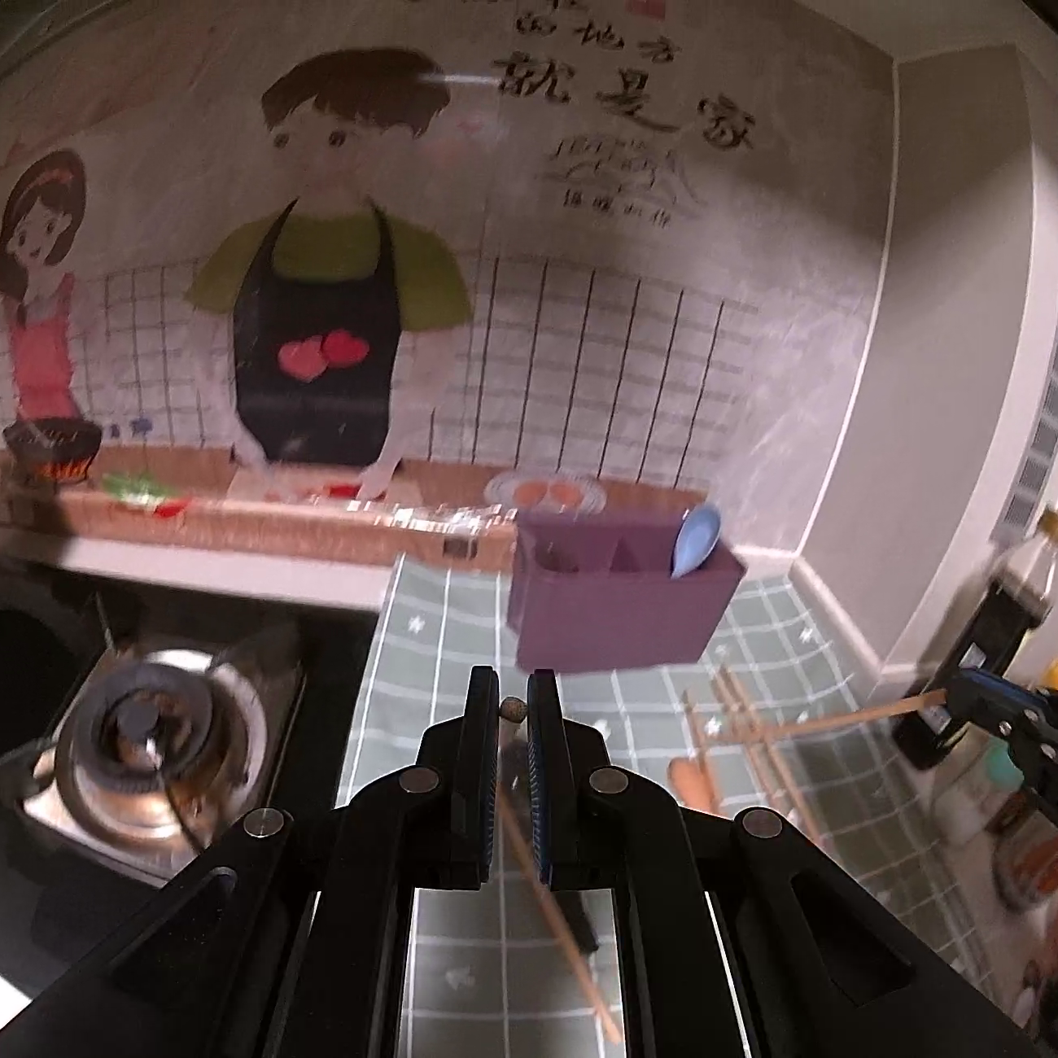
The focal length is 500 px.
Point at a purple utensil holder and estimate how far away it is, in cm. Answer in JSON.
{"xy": [595, 601], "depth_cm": 36.7}
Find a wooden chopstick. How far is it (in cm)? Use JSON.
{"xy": [776, 732], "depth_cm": 36.7}
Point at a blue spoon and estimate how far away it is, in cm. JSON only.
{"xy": [699, 534], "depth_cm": 42.9}
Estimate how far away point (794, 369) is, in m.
0.415
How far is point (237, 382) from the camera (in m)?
0.409
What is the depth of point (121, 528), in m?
0.467
